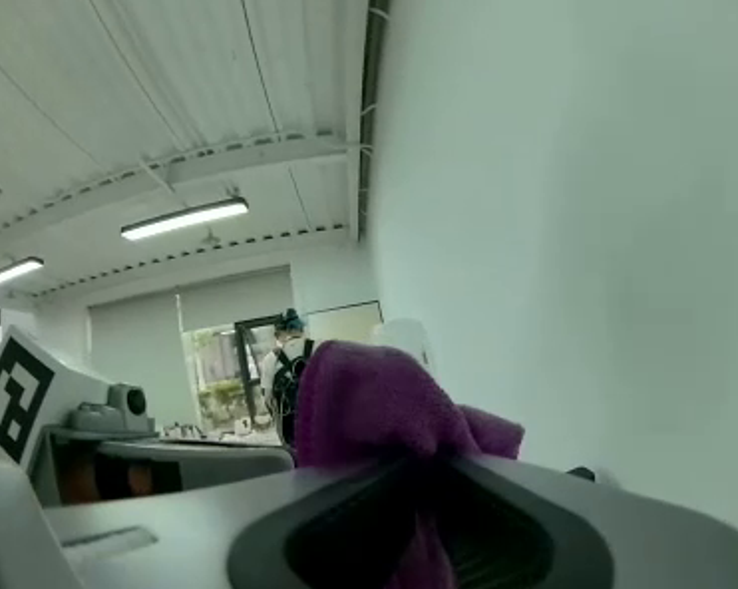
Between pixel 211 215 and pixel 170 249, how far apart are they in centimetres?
194.9

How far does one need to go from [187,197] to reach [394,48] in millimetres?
2404

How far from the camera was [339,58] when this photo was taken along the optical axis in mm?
1627

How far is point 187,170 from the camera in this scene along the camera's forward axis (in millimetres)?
2272

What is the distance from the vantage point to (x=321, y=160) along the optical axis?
92.86 inches

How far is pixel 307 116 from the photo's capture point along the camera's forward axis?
2.104 metres

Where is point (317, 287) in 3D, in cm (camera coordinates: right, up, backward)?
(-70.2, 9.5, -415.0)

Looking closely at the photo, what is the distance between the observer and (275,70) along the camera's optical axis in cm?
166.1

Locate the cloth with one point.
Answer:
(372, 406)

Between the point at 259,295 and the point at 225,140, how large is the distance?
7.878ft

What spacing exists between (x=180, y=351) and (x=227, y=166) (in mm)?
3074

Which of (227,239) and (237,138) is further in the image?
(227,239)

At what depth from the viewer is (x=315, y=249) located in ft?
13.890

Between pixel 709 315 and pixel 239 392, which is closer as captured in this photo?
pixel 709 315

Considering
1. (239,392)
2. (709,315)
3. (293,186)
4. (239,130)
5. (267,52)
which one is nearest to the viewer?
(709,315)

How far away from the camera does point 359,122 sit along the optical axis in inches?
77.61

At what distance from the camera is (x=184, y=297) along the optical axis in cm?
424.2

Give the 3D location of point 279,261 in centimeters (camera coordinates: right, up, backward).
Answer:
(-124.3, 45.1, -422.8)
